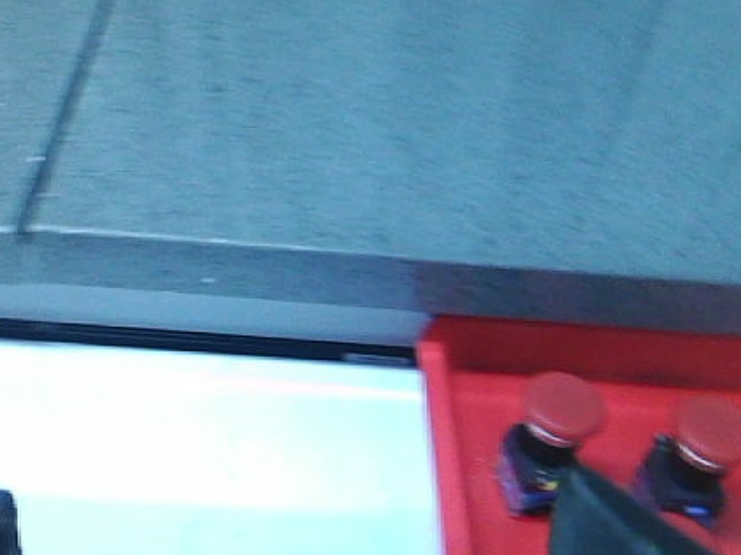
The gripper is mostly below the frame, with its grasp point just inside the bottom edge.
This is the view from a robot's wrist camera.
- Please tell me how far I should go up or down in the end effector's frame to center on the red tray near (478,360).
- down by 132 mm
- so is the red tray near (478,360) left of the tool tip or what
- nope
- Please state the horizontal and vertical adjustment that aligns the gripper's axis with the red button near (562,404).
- right by 125 mm and down by 110 mm
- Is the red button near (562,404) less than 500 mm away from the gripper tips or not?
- yep
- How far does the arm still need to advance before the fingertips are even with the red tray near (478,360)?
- 361 mm
